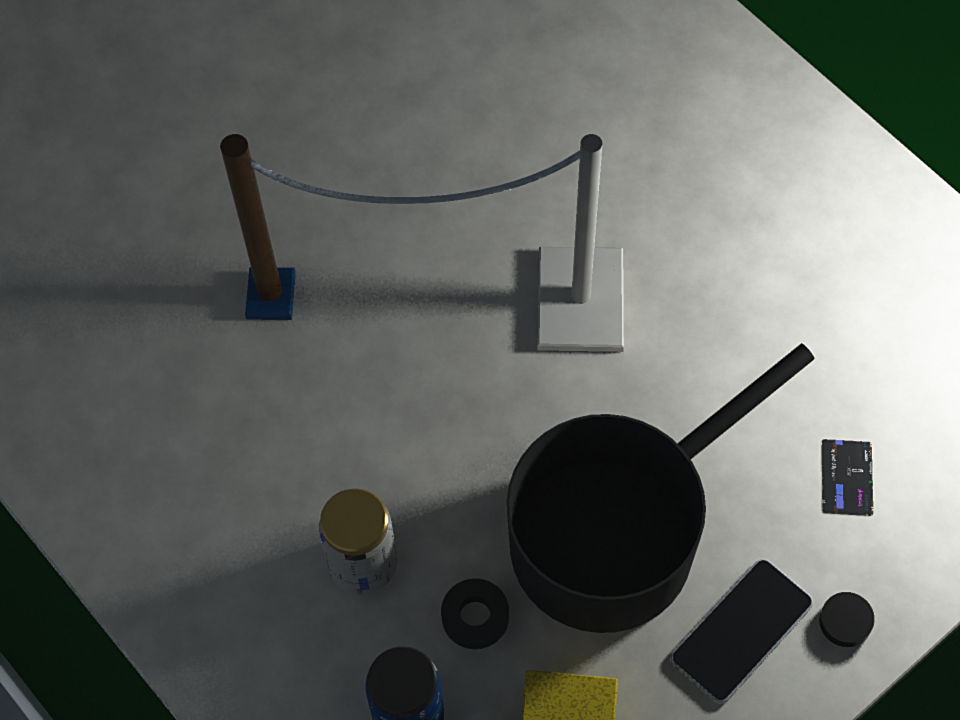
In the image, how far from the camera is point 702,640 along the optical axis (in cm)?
192.8

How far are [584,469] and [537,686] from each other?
25.5cm

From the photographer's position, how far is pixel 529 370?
2.08m

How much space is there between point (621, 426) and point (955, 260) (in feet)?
1.55

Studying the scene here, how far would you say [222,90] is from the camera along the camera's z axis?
224.6 centimetres

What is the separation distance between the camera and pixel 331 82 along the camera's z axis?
2.25 metres

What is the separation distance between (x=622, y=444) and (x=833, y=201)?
1.375ft

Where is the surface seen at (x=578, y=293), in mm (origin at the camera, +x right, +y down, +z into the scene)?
(109, -74, 2074)

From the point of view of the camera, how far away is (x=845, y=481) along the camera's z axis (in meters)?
2.01

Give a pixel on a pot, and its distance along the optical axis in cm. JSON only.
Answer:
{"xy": [617, 511], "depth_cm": 199.7}

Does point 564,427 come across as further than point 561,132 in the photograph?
No

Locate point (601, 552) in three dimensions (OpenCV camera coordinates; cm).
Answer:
(12.8, 20.3, 197.6)

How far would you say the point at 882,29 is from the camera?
10.356 ft

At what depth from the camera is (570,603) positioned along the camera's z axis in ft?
6.14

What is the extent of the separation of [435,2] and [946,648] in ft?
3.87

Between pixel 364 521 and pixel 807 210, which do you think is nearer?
pixel 364 521

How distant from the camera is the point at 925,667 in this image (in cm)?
267.1

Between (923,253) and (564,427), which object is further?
(923,253)
